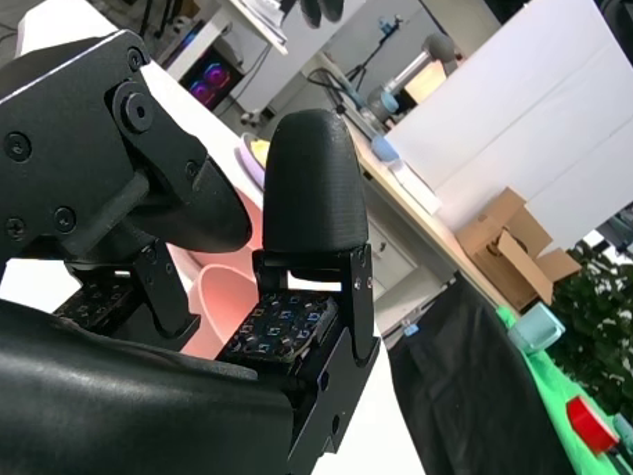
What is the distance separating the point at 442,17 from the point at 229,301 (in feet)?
13.528

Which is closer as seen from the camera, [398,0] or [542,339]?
[542,339]

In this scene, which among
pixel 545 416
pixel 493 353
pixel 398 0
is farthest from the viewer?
pixel 398 0

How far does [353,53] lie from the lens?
12.061ft

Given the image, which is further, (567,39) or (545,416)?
(567,39)

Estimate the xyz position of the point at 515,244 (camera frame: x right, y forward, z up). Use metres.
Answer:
(0.786, 2.175, -0.030)

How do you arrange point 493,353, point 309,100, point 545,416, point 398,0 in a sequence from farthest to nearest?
point 398,0, point 309,100, point 493,353, point 545,416

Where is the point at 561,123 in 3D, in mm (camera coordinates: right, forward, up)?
(993, 2260, 458)

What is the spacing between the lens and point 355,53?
144.80 inches

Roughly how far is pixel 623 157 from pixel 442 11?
2184 millimetres

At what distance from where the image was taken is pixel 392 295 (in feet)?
7.089

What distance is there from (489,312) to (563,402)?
23.5 cm

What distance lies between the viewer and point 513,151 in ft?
7.493

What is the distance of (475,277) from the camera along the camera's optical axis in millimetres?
2102

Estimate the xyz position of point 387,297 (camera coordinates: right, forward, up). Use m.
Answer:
(0.278, 2.161, -0.237)

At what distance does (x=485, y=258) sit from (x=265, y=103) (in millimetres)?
1561

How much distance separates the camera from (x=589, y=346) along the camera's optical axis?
11.986 ft

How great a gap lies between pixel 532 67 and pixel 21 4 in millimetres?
2110

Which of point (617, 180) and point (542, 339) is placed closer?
point (542, 339)

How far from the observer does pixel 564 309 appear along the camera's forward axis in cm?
372.1

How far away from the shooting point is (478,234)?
2.238 metres

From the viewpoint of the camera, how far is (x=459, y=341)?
1.157m

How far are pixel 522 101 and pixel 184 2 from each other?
1.819m
